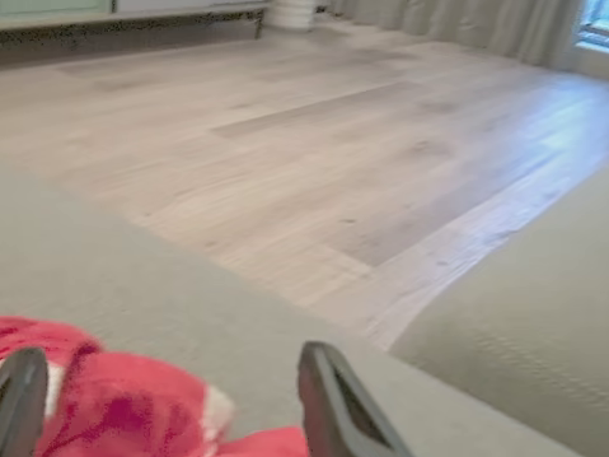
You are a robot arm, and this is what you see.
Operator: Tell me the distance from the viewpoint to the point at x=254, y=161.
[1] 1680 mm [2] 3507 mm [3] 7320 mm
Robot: [1] 1680 mm
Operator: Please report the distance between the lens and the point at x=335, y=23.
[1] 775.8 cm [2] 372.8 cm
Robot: [2] 372.8 cm
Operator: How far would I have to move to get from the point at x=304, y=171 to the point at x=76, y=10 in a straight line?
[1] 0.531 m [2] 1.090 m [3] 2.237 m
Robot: [2] 1.090 m
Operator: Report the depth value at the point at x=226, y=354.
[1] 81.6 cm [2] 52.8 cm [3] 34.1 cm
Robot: [3] 34.1 cm
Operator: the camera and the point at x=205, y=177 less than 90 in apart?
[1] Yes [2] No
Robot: [1] Yes
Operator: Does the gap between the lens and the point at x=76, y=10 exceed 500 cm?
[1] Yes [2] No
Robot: [2] No
